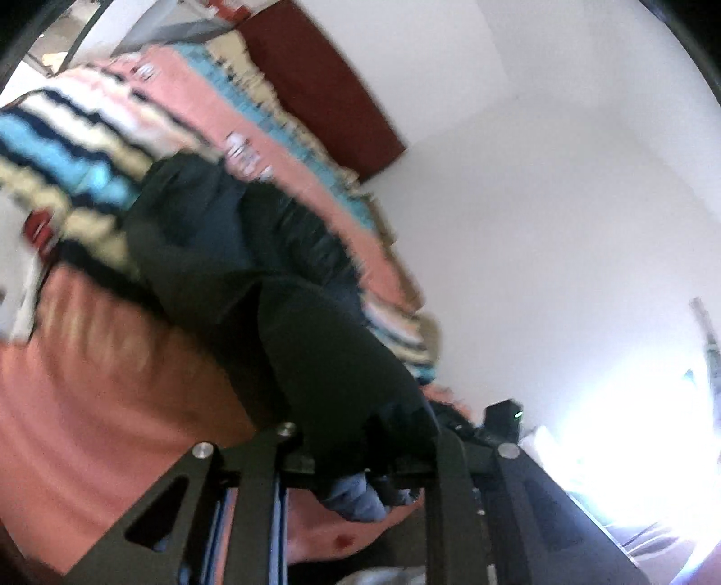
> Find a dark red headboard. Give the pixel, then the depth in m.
x=325, y=90, 1.35 metres
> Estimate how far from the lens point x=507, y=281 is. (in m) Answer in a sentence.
It's roughly 1.12 metres from the lens.
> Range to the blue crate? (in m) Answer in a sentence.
I don't see the blue crate anywhere in the frame.
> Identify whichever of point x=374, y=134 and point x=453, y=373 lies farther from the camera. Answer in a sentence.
Point x=374, y=134 is further.
